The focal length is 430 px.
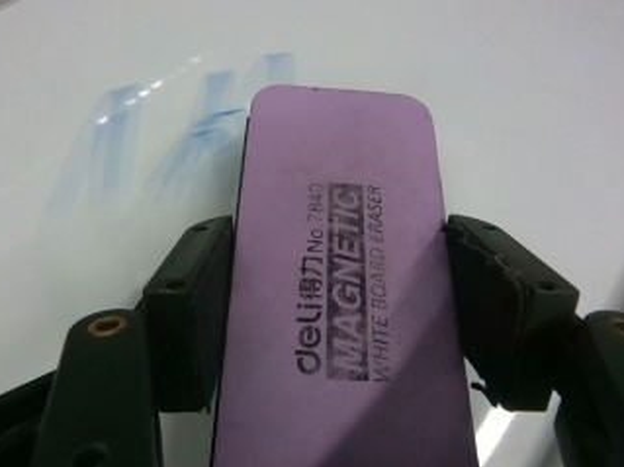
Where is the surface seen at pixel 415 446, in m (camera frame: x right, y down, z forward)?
(0.018, 0.037, 0.073)

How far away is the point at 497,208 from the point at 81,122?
0.466ft

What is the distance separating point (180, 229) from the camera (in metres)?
0.126

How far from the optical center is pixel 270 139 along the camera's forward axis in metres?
0.098

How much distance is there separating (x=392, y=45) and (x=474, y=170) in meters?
0.063

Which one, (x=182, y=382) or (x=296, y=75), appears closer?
(x=182, y=382)

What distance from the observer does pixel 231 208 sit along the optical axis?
13.1 centimetres

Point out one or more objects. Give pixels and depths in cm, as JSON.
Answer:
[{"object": "purple whiteboard eraser", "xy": [339, 284], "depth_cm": 8.4}]

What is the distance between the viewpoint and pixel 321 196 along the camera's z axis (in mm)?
92

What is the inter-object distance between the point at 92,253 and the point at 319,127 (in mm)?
74

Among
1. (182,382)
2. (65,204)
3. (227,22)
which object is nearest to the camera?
(182,382)

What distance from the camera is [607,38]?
18.9cm

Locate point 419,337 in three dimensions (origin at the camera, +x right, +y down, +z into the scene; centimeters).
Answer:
(2.0, 2.0, 8.2)

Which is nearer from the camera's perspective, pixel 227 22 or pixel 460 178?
pixel 460 178

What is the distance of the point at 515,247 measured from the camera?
3.16 inches

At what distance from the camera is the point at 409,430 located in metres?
0.074

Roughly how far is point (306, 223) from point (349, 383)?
33mm

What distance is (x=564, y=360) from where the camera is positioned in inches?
2.63
